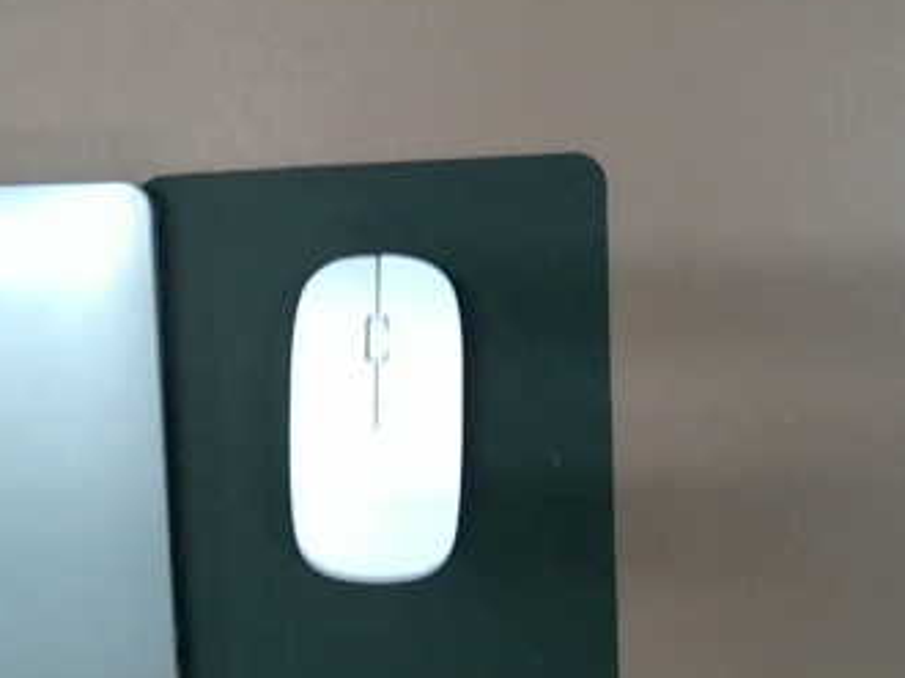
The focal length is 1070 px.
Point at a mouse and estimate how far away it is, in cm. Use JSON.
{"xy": [377, 347], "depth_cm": 36.2}
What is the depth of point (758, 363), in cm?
37.2
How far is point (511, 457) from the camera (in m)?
0.378
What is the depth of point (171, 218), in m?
0.370
